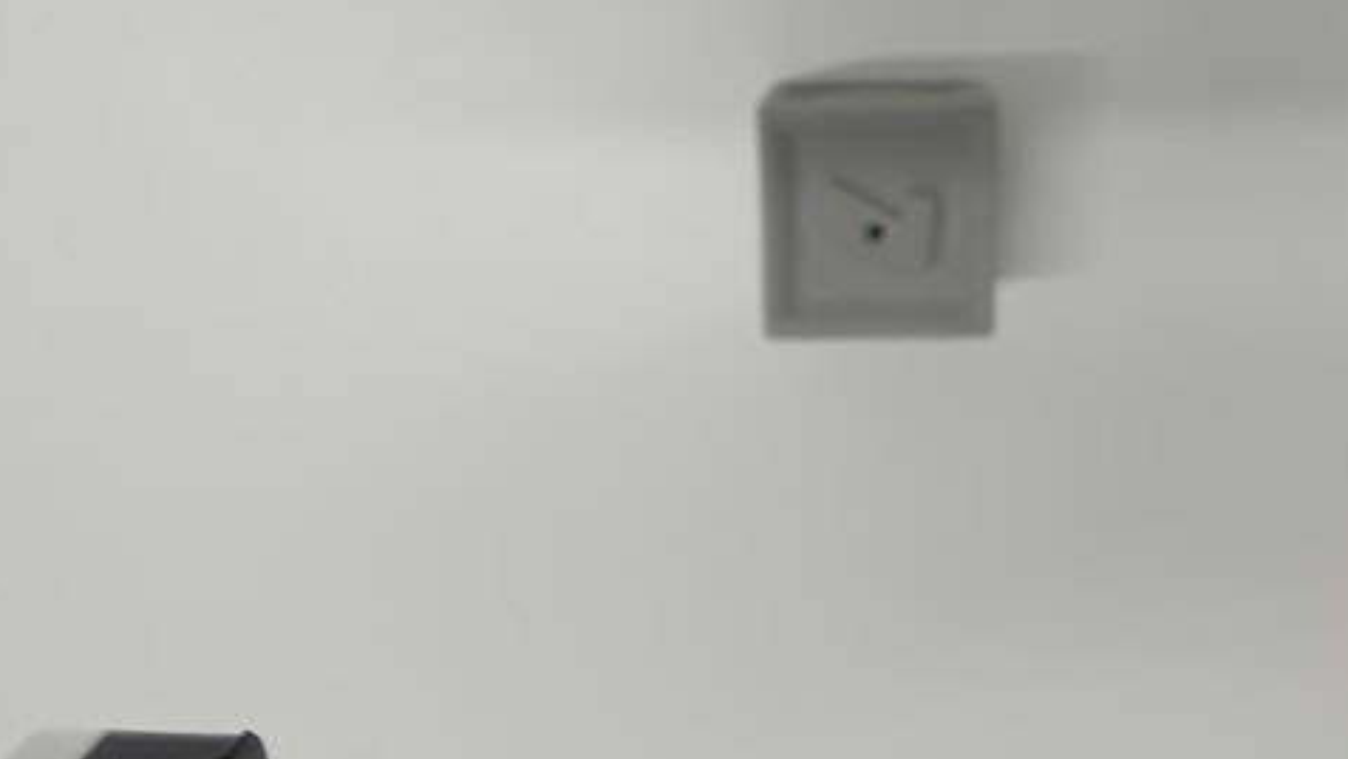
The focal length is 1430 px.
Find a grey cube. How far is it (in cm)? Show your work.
Position in the image: (882, 168)
Endpoints: (766, 208), (995, 208)
Apparent size = 995 - 766 = 229 px
Physical size ≈ 5.2 cm
Distance = focal length × physical size / apparent size = 1430 × 5.2 / 229 = 32.5 cm
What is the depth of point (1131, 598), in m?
0.41
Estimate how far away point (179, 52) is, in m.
0.37
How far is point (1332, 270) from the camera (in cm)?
38.3
